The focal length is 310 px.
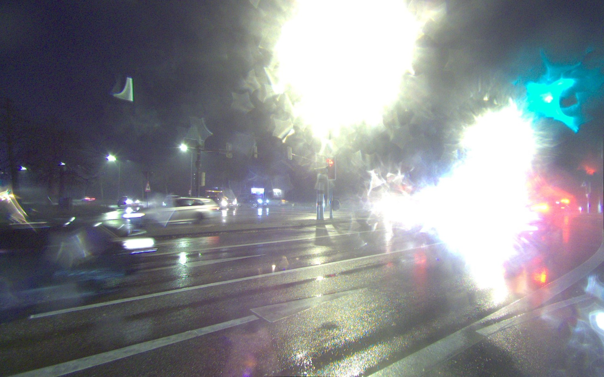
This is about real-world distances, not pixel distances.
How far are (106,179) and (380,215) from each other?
1376 inches

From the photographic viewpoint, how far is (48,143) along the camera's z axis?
26.1m

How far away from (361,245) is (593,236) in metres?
8.34

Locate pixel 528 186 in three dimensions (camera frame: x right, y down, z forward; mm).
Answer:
(7072, -141, 9792)

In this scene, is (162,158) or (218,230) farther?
(162,158)

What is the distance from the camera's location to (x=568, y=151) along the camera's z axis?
5156 centimetres

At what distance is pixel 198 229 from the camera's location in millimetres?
11614

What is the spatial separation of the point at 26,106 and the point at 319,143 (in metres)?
24.8

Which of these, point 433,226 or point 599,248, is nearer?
point 599,248

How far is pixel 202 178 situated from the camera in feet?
86.8

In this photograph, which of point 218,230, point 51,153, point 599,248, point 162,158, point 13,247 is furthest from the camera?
point 162,158

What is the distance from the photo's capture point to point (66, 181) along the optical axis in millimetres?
30418

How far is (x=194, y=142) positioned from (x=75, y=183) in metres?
15.2

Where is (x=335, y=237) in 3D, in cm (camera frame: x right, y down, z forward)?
(99, 143, 978)

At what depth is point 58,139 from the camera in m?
30.8

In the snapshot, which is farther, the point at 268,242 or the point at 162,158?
the point at 162,158

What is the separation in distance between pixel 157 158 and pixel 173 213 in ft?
202

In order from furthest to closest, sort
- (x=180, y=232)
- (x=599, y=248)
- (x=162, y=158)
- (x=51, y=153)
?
(x=162, y=158) > (x=51, y=153) > (x=180, y=232) > (x=599, y=248)

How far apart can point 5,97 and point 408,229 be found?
31.1 m

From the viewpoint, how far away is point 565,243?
9233 millimetres

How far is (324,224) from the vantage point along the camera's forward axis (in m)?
14.3

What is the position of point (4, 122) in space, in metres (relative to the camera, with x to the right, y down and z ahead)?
(-21.55, -4.77, 22.29)

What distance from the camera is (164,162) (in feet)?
233
